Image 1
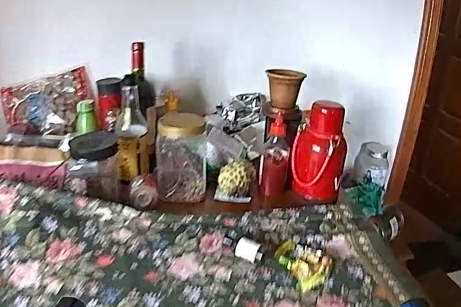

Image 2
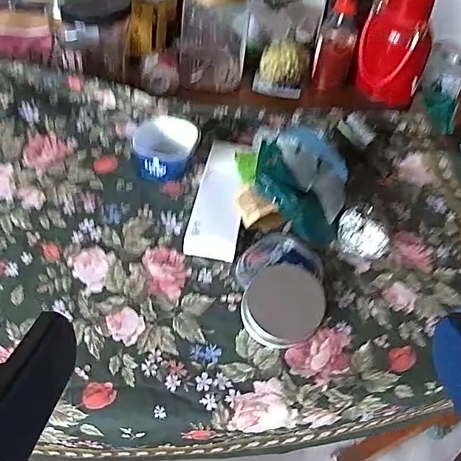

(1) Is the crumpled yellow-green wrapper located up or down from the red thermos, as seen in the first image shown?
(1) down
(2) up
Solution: 1
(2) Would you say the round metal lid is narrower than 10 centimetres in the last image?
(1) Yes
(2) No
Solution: 1
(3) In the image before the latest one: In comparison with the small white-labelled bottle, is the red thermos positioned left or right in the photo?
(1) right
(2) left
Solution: 1
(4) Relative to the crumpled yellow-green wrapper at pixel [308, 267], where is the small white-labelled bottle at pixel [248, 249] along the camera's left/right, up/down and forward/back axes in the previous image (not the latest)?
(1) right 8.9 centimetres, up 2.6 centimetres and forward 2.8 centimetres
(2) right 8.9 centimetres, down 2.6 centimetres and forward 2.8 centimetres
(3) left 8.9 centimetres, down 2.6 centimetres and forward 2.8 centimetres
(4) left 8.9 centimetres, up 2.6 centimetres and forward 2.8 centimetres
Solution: 4
